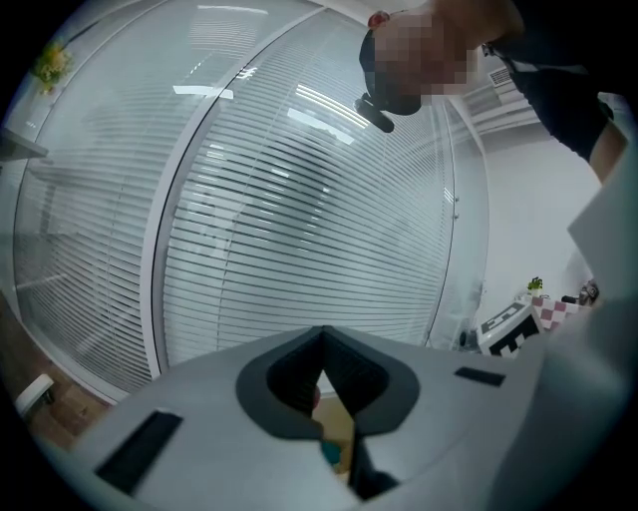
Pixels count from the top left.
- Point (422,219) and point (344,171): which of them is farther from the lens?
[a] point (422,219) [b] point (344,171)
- [a]
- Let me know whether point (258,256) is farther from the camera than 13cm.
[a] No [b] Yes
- [b]
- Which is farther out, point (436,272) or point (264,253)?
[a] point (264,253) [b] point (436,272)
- [b]
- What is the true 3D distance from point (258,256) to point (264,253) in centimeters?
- 1.5cm.
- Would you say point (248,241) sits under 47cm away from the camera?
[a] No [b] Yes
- [b]
